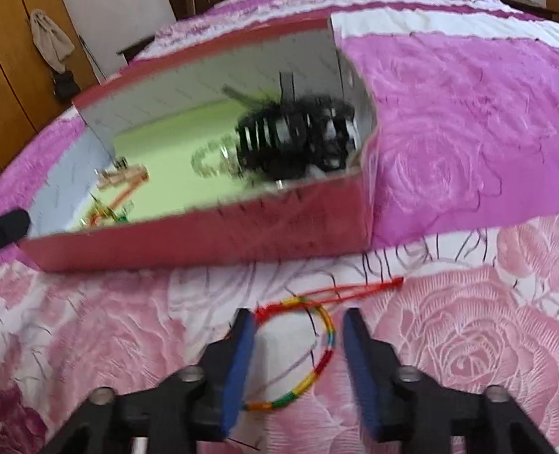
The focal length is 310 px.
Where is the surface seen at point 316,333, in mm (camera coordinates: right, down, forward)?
(16, 46, 128)

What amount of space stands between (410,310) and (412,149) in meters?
0.111

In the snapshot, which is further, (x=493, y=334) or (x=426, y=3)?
(x=426, y=3)

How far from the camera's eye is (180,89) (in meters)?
0.253

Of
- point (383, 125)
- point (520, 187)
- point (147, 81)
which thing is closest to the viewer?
point (520, 187)

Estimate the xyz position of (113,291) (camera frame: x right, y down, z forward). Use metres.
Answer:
(-0.109, 0.041, 0.177)

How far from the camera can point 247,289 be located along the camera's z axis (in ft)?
0.500

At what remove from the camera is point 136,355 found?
14.3 cm

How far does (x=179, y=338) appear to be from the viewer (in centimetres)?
14.4

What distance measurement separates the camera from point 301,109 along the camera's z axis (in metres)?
0.181

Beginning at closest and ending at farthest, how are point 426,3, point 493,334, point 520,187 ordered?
point 493,334
point 520,187
point 426,3

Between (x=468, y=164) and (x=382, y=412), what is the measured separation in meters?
0.160

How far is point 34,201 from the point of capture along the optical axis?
0.701ft

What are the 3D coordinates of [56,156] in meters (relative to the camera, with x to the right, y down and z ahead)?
(-0.383, -0.125, 0.413)

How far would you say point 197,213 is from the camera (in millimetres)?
132

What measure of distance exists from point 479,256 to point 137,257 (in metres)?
0.185

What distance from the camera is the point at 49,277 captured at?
20.7 cm

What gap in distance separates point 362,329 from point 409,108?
0.190 metres

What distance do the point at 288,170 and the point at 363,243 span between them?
72mm

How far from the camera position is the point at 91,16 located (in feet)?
5.152

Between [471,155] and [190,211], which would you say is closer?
[190,211]

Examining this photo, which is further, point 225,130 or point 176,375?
point 225,130

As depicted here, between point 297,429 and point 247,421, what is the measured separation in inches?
0.87
